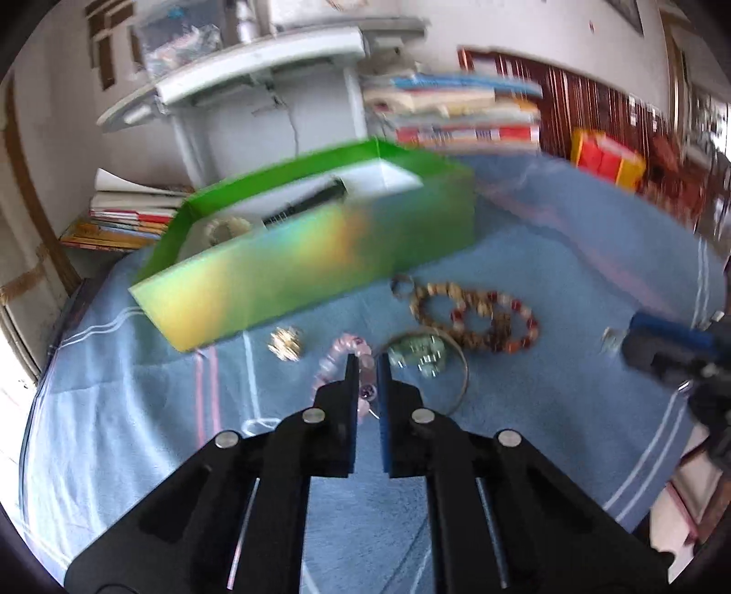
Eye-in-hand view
Seen from the camera, the blue striped bedspread at x=570, y=273 lies at a depth of 0.193 m.
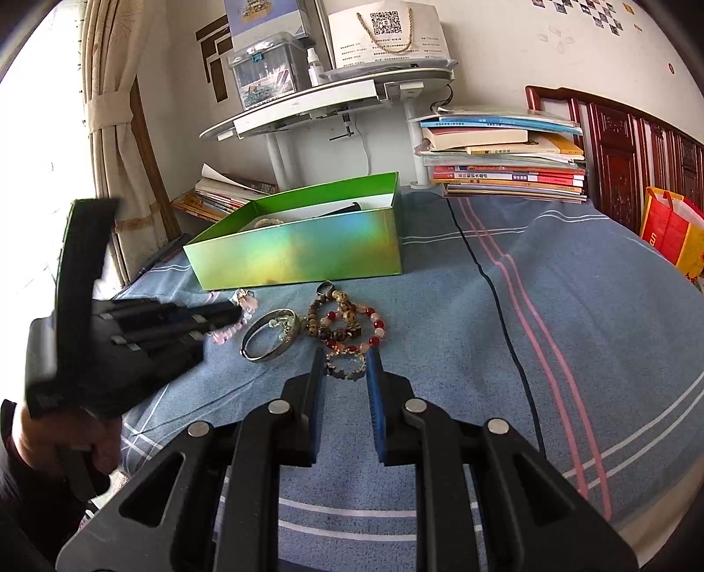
Seen from the camera, the green box at x=299, y=251 lies at a depth of 0.283 m.
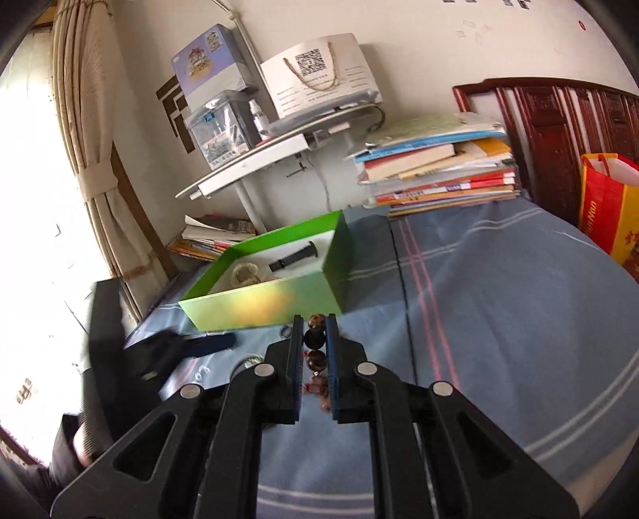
Seen from the camera, the black cylinder at x=293, y=257 lies at a depth of 0.476 m.
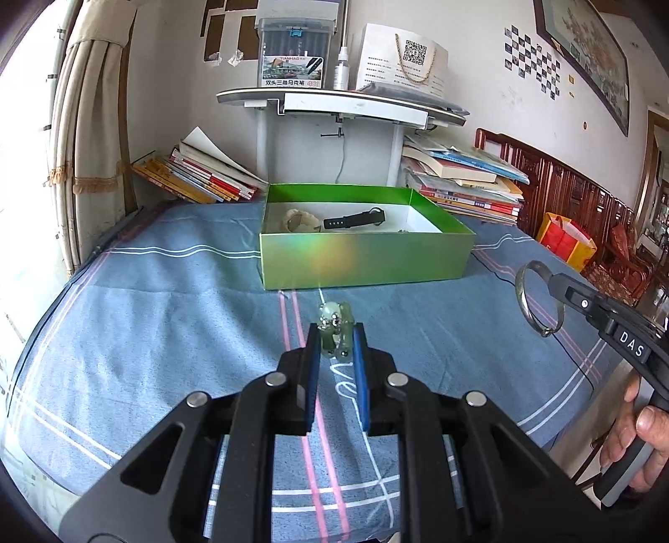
Seen from the camera, the blue bedspread at x=167, y=313 lies at a depth of 0.240 m.
